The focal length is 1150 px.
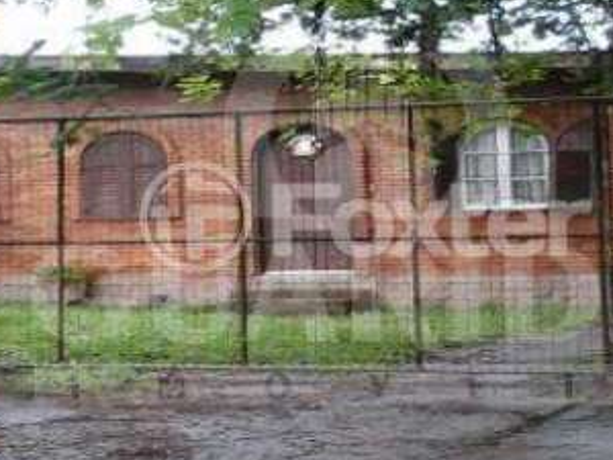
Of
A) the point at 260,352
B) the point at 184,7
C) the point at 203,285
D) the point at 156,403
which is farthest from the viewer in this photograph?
the point at 203,285

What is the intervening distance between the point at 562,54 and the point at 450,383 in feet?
8.47

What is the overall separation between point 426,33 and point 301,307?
7.95 meters

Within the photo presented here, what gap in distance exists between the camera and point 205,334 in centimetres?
1204

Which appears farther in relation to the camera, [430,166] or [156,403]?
[430,166]

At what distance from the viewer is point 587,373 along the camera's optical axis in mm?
8443

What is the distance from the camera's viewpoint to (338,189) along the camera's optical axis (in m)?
15.7

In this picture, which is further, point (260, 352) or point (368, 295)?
point (368, 295)

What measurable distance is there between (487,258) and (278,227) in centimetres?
280

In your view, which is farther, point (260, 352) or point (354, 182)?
point (354, 182)

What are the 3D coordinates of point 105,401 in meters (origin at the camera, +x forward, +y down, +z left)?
(8.88, 1.30, 1.53)

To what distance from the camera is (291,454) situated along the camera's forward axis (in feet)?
22.2

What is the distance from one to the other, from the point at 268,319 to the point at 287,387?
189 inches

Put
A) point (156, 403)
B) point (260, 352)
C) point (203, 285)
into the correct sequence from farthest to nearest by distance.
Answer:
point (203, 285)
point (260, 352)
point (156, 403)

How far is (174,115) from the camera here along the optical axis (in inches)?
373

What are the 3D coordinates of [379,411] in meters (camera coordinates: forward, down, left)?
(8.20, 1.29, -0.52)

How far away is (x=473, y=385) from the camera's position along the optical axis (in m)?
8.68

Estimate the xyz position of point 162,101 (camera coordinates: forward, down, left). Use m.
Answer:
(16.12, -1.79, 1.99)

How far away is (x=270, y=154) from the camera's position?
635 inches

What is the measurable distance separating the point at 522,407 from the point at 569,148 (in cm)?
810

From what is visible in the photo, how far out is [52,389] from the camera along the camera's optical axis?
30.2ft

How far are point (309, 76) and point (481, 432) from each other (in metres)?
3.39

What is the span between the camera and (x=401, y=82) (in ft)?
31.0
